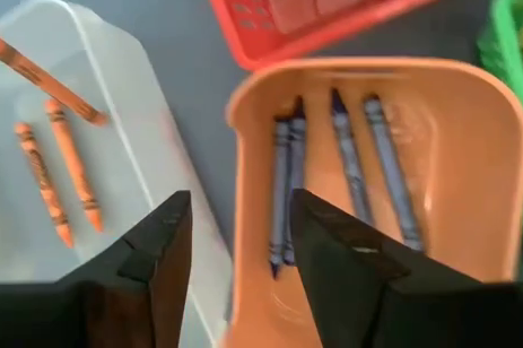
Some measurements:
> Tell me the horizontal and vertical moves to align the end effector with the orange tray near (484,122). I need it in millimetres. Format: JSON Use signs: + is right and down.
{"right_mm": 92, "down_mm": -15}
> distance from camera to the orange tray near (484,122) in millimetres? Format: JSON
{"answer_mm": 135}
